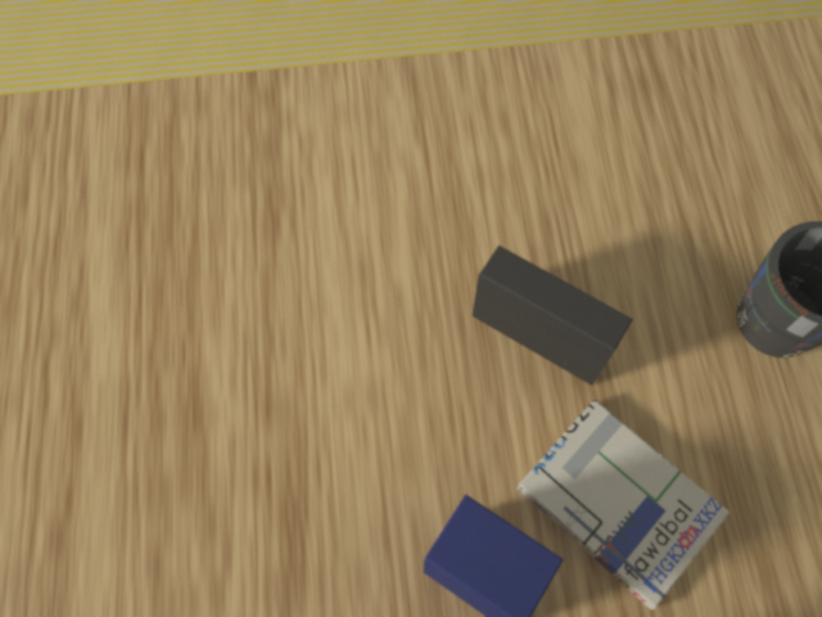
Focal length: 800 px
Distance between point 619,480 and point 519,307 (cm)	8.1
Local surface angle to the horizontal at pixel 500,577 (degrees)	0
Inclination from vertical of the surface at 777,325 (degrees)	6
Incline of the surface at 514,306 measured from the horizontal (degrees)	90
